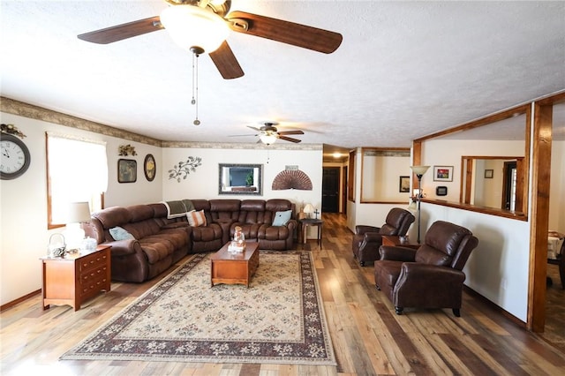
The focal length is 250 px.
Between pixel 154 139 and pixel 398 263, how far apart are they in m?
5.52

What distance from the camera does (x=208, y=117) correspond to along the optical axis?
3684 mm

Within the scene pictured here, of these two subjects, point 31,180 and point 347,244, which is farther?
point 347,244

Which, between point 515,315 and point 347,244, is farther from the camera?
point 347,244

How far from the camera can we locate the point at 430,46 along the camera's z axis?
1.63 m

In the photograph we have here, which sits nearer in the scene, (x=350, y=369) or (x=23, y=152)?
(x=350, y=369)

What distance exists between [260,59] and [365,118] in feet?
7.01

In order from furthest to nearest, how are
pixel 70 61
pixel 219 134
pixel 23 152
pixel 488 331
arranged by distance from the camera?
pixel 219 134
pixel 23 152
pixel 488 331
pixel 70 61

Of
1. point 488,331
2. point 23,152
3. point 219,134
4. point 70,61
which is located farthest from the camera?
point 219,134

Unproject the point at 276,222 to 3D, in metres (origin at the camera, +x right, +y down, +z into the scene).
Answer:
(-0.13, 0.77, 5.62)

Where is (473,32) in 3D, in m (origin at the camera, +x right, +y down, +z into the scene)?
(1.10, -0.90, 1.47)

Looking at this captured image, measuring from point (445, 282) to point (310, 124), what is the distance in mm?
2727

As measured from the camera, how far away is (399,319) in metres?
2.74

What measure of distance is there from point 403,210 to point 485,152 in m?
2.41

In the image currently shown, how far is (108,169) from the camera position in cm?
441

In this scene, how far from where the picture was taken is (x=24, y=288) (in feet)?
10.2

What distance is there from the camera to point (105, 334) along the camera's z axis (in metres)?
2.39

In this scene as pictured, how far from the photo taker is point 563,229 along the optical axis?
202 inches

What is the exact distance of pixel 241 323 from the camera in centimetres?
262

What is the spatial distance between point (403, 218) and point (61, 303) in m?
4.86

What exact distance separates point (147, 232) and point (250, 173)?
2636mm

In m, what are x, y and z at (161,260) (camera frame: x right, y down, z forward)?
(-1.85, 1.12, 3.92)

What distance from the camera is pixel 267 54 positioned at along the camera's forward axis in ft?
5.87
